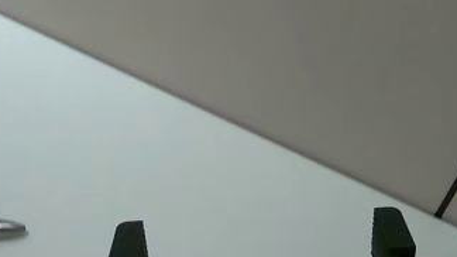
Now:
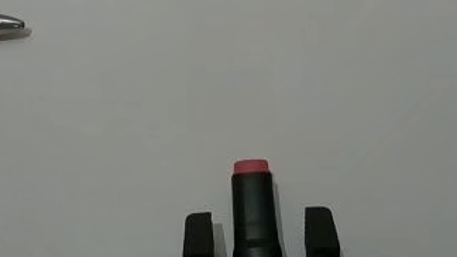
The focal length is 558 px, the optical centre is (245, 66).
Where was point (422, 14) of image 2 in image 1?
[299, 218]
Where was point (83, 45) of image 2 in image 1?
[68, 243]
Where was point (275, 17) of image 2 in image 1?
[203, 221]
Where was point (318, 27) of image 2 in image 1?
[231, 228]
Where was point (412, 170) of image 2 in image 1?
out of view
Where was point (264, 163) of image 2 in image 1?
out of view
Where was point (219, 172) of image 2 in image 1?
out of view
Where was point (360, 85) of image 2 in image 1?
out of view
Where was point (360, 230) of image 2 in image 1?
out of view
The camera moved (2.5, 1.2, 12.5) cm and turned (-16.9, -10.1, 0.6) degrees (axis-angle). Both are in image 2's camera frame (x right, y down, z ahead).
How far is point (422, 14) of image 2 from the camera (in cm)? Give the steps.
In image 1: (299, 218)
Lens distortion: small
Without the rotation = (299, 218) rotated by (16.9, 10.1, -0.6) degrees = (399, 50)
Shift in y = 50 - 14 = 36 px
Pixels from centre = 50 - 66 = -16 px
Depth = (focal length * move down - pixels from centre * move ahead) / shift = (558 * 1.2 - (-16) * 12.5) / 36 = (669.6 - (-200)) / 36 = 869.6 / 36 = 24.2 cm
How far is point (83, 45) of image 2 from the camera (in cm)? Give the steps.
In image 1: (68, 243)
Lens distortion: small
Without the rotation = (68, 243) rotated by (16.9, 10.1, -0.6) degrees = (179, 70)
Shift in x = 179 - 83 = 96 px
Pixels from centre = 179 - 245 = -66 px
Depth = (focal length * move right - pixels from centre * move ahead) / shift = (558 * 2.5 - (-66) * 12.5) / 96 = (1395 - (-825)) / 96 = 2220 / 96 = 23.1 cm
